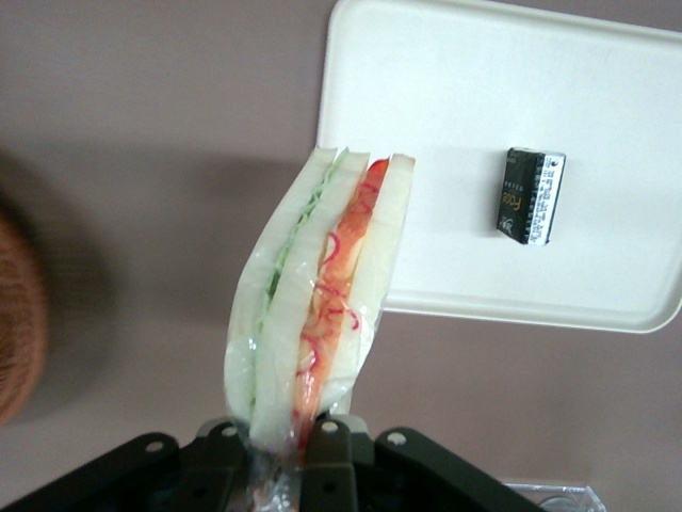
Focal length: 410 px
> In this image, which is closer: the surface at (656, 65) or the surface at (329, 321)?
the surface at (329, 321)
> What's the camera depth reading for the surface at (646, 194)? Roughly is fine.
about 380 mm
> If I'm looking through this camera, how far away is the surface at (647, 347)? Roughly is fine.
about 436 mm
> Give the depth of the surface at (384, 145) relative to the camera. Roughly is fine.
about 355 mm
> Tell me whether the surface at (142, 200) is closer to the camera than the surface at (53, 404).
yes
> How far are the surface at (53, 404) and the surface at (329, 321) from each other? Roughly is fine.
about 436 mm
